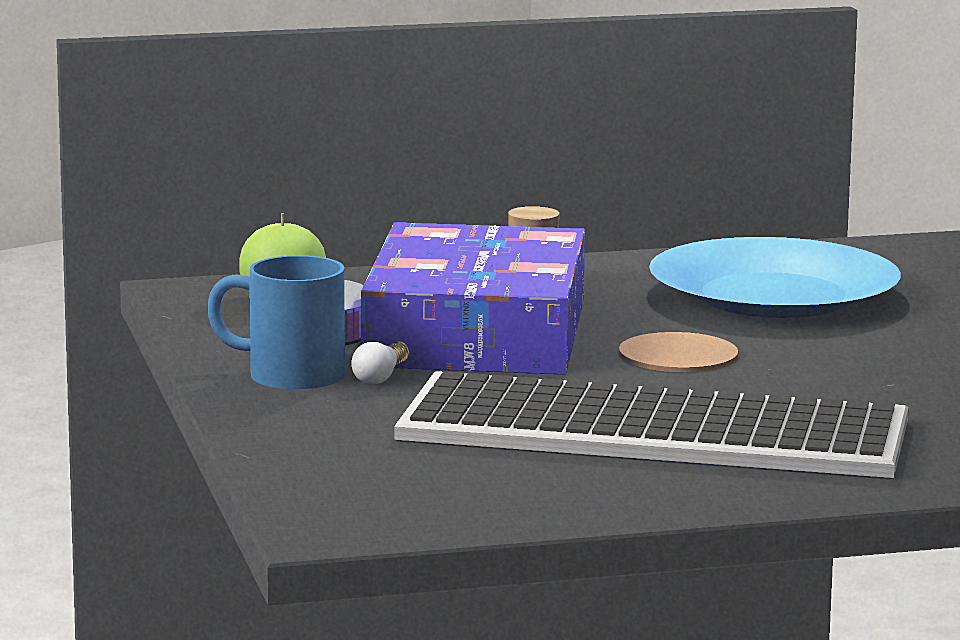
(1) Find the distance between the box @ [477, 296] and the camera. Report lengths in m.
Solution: 2.36 m
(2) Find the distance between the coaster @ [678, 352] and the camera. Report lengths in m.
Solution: 2.42 m
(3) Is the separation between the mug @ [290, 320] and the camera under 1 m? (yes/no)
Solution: no
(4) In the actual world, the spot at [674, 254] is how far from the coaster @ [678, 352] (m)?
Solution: 0.23 m
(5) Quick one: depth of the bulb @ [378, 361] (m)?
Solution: 2.33 m
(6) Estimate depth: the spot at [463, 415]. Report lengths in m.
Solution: 2.23 m
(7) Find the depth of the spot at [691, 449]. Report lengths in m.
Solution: 2.17 m
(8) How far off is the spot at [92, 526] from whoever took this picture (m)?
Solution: 3.00 m
